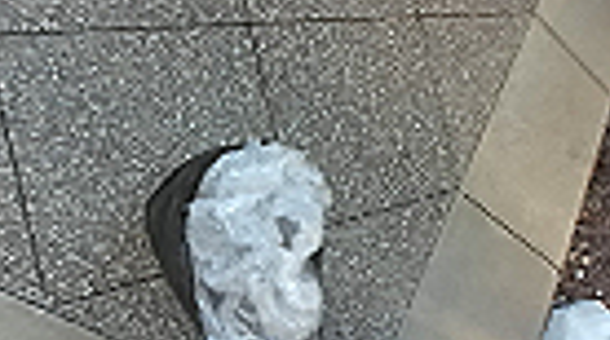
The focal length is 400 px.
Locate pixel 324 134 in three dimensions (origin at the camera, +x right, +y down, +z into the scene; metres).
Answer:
(0.054, -0.095, 1.081)

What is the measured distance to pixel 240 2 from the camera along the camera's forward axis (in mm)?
1035

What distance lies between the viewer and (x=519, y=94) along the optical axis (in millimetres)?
1382

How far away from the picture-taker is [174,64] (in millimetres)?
951

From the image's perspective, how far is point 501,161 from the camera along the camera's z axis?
4.303 feet

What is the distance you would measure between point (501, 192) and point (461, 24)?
22.47 inches

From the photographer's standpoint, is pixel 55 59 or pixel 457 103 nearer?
pixel 55 59

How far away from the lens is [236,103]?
99.7cm

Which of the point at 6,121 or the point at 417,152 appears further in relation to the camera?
the point at 417,152

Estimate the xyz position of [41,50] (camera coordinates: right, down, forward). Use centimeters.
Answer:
(-54.6, -24.8, 85.1)

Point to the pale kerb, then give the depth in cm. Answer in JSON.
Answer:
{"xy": [506, 174], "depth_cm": 131.2}

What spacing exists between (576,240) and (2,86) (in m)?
1.79

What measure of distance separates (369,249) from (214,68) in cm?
61.9

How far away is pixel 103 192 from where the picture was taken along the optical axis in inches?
33.86

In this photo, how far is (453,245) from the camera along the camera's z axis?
47.20 inches

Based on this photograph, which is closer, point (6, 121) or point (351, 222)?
point (6, 121)

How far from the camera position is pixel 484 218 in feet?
4.12

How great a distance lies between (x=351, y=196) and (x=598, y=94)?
1.20 metres
